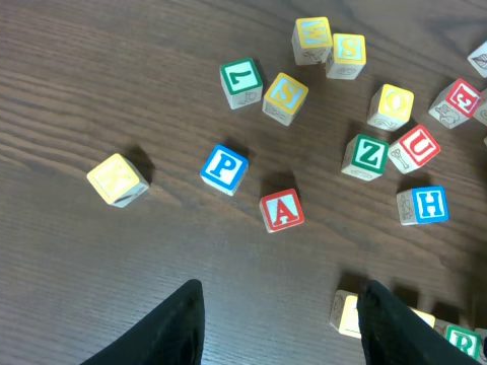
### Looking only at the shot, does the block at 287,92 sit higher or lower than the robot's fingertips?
In the shot, the block at 287,92 appears higher than the robot's fingertips.

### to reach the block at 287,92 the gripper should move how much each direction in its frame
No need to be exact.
You'd move 7 millimeters to the right, 16 millimeters up and 220 millimeters forward.

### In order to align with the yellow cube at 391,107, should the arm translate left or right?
It's right for the yellow cube at 391,107.

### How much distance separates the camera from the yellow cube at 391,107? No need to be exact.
295 millimeters from the camera.

